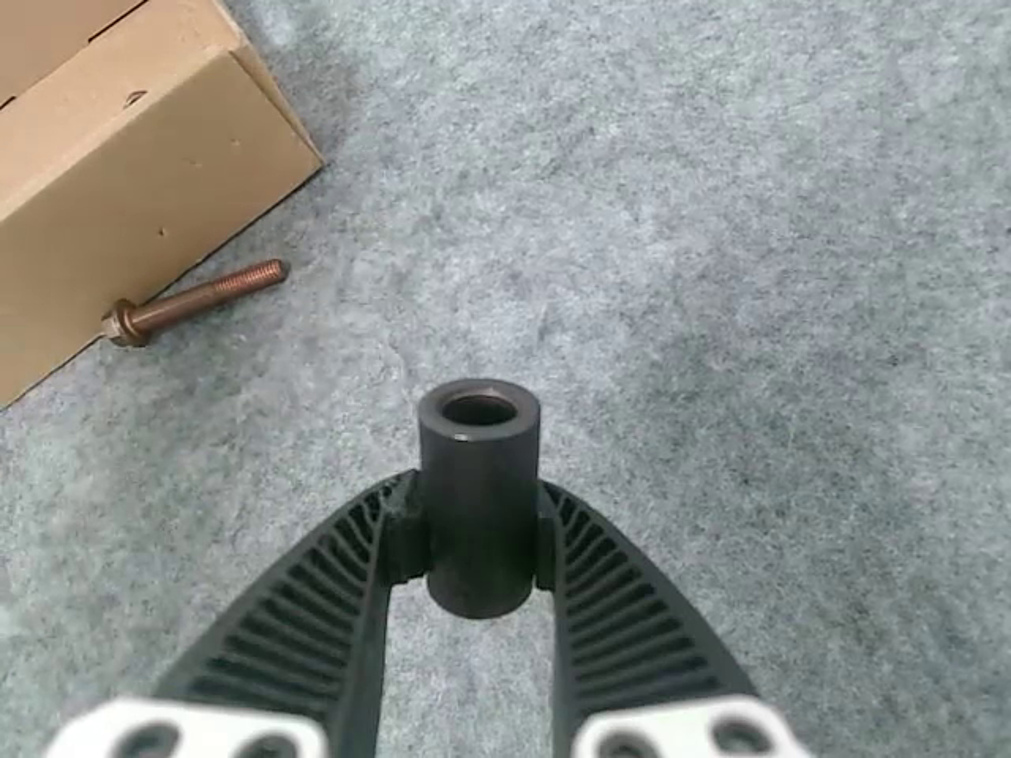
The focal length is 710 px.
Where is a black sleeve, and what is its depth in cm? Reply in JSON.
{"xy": [477, 458], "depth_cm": 11.1}
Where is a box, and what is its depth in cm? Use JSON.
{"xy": [112, 158], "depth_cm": 25.0}
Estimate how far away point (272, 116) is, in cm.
27.2
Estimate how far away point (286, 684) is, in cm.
8.3
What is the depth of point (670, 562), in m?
0.211
